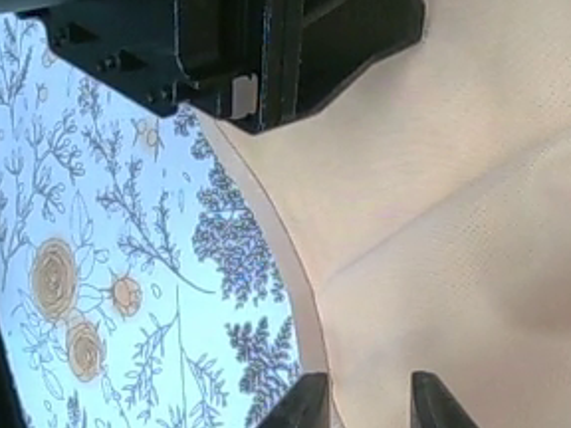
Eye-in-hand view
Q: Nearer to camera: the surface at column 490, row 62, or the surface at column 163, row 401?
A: surface at column 490, row 62
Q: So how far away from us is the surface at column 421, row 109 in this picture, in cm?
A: 24.3
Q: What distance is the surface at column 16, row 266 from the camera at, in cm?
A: 40.2
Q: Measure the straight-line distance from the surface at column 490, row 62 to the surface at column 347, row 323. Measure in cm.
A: 9.4
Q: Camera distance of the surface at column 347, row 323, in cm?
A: 25.5
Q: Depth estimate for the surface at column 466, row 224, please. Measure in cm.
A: 22.8
